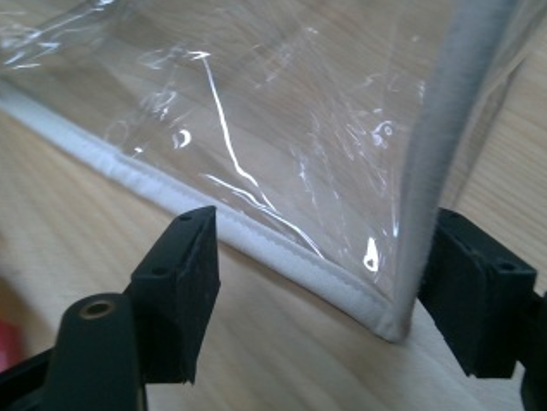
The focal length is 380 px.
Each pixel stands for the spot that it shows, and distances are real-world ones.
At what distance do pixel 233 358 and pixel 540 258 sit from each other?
10.5cm

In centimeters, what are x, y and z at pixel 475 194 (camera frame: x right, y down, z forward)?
(7.4, -0.4, 13.5)

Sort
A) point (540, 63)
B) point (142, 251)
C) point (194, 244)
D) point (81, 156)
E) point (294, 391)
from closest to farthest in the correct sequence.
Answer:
point (194, 244), point (294, 391), point (142, 251), point (81, 156), point (540, 63)

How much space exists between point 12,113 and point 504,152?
198 millimetres

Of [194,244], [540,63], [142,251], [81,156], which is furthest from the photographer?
[540,63]

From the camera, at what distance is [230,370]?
104 millimetres

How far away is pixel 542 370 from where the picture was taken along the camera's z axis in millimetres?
60

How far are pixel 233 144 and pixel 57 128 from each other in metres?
0.070

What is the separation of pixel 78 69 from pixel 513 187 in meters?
0.186

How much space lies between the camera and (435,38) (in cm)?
18.4

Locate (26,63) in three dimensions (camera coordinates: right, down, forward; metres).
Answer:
(-0.109, -0.063, 0.168)

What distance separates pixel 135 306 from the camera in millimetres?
66

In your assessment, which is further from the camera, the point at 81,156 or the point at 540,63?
the point at 540,63

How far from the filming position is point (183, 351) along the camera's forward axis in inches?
2.66

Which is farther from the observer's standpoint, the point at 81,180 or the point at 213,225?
the point at 81,180

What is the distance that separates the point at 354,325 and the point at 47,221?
0.106m

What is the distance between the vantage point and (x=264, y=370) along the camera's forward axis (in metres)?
0.104

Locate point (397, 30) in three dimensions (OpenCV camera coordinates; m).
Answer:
(0.063, -0.089, 0.188)

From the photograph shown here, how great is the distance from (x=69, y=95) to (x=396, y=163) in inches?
5.36

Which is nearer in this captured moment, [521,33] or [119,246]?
[119,246]

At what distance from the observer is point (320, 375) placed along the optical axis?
10.3 cm

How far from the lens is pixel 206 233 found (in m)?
0.085

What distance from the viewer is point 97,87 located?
161 millimetres
